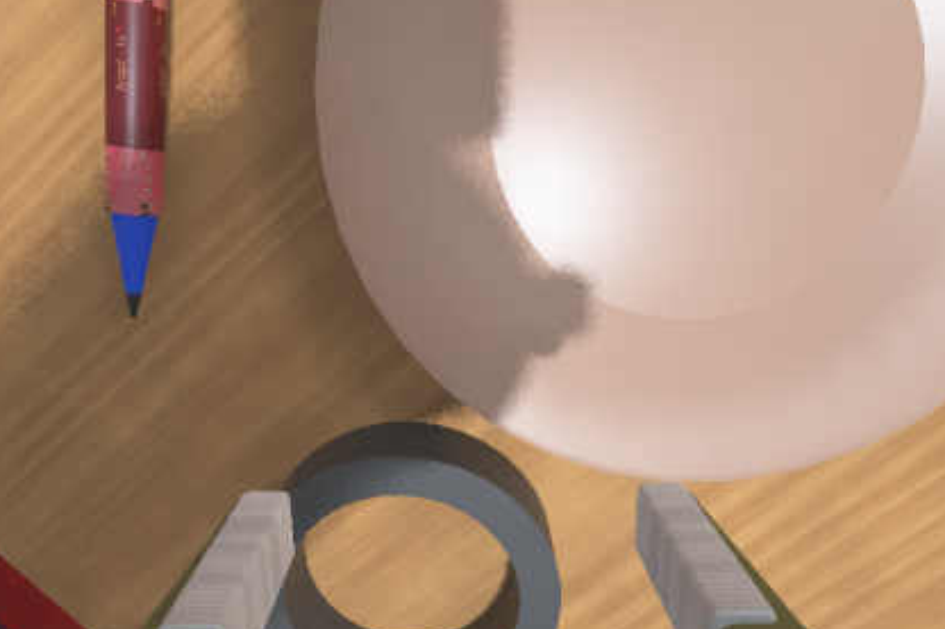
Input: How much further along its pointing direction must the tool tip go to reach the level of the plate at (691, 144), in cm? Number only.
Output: 9.1
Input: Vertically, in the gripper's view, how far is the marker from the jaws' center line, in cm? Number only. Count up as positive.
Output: 8.5
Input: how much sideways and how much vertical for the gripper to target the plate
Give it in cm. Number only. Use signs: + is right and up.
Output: [6.8, 6.3]
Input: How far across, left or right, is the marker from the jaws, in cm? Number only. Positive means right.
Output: -8.8
